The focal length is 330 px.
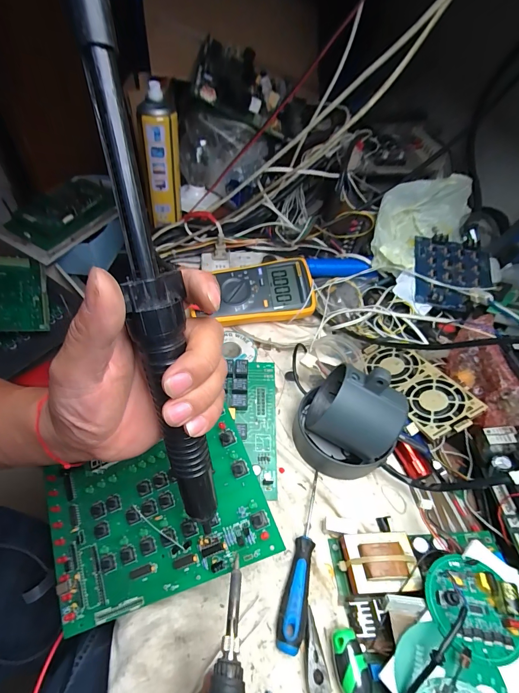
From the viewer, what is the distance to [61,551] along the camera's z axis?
11.13 inches

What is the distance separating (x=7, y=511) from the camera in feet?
1.349

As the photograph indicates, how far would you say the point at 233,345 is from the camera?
44.9 centimetres

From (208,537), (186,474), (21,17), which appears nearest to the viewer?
(186,474)

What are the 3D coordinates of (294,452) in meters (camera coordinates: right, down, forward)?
(0.038, 0.130, 0.388)

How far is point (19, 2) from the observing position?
81.4cm

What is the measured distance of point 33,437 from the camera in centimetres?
20.5

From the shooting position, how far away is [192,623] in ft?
0.851

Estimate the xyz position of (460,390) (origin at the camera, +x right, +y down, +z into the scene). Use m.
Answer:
(0.217, 0.056, 0.396)

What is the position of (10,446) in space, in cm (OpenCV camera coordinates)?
(-18.4, 7.5, 21.8)

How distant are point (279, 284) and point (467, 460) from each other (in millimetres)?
323

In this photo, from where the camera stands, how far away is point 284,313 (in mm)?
488

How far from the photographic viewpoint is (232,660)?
0.648ft

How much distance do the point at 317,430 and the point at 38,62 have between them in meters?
1.349

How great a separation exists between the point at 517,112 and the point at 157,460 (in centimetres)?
72.3

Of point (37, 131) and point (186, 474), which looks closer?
point (186, 474)

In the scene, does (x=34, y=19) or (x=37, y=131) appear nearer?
(x=34, y=19)

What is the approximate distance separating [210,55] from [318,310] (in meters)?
0.551

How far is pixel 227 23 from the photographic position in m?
0.729

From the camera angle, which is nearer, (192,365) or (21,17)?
(192,365)

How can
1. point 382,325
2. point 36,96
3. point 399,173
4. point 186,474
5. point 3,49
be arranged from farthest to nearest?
1. point 36,96
2. point 3,49
3. point 399,173
4. point 382,325
5. point 186,474

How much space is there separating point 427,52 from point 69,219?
0.758 metres

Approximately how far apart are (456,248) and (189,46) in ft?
2.139
